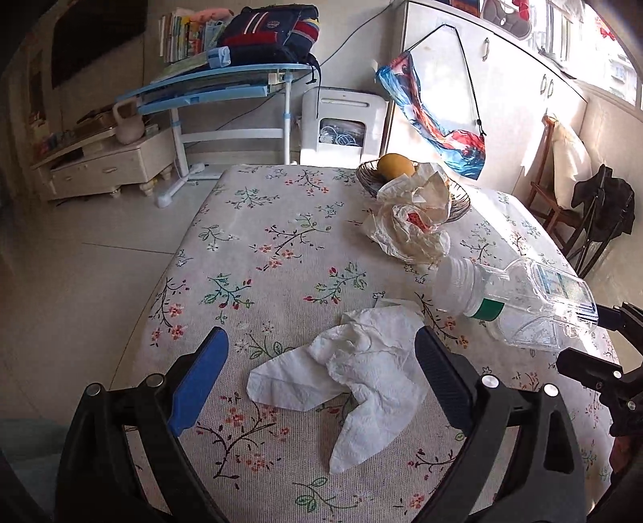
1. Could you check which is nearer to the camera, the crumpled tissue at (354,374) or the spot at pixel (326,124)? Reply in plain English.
When the crumpled tissue at (354,374) and the spot at pixel (326,124) are compared by distance to the camera, the closer is the crumpled tissue at (354,374).
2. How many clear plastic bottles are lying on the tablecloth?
There is one clear plastic bottle on the tablecloth.
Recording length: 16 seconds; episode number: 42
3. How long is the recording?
16 seconds
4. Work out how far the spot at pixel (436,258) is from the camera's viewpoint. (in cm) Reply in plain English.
Seen from the camera, the spot at pixel (436,258) lies at a depth of 19.5 centimetres.
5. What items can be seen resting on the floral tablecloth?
A bottle, a crumpled white cloth or tissue, and a basket holding crumpled paper and a yellowish fruit
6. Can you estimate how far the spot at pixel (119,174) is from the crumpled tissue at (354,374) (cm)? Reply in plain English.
The distance of the crumpled tissue at (354,374) from the spot at pixel (119,174) is about 146.6 centimetres.
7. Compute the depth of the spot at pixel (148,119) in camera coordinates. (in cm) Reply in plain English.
The distance between the camera and the spot at pixel (148,119) comes out to 95.5 centimetres.
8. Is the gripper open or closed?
Open
